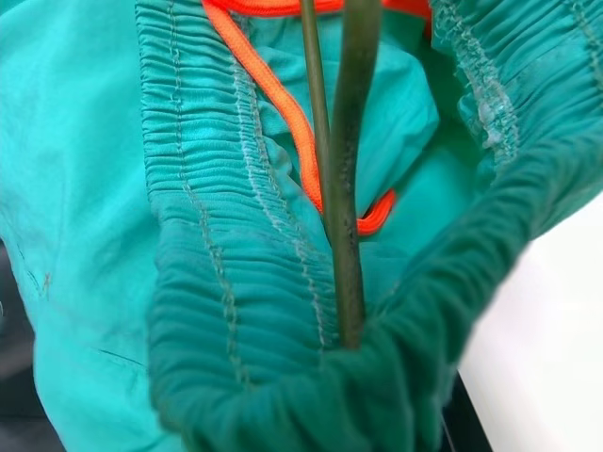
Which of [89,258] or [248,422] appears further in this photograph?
[89,258]

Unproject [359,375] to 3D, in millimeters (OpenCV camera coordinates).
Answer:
(12, 29, 72)

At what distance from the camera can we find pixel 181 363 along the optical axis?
8.0 cm

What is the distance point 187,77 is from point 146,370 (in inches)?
3.04

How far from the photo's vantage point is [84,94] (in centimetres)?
9.9

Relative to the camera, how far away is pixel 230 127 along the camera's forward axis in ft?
0.322

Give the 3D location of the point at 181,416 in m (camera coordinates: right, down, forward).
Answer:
(-0.023, 0.039, 0.075)

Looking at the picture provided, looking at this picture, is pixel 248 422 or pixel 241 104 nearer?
pixel 248 422

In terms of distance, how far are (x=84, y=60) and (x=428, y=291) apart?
0.109 metres

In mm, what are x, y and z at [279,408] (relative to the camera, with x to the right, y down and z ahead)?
(-3, 34, 69)

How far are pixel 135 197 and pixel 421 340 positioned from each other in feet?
0.248

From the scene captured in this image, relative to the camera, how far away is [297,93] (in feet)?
0.352

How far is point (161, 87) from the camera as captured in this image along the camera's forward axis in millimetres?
98

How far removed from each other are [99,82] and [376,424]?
0.106m

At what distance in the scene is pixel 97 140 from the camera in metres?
0.097

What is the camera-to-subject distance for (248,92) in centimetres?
10.3

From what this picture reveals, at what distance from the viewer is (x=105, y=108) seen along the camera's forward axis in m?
0.098

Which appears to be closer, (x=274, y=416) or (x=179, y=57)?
(x=274, y=416)

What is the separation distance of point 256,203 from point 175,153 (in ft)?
0.080

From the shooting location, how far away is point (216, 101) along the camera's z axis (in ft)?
0.328

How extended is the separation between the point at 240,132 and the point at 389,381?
6.9cm
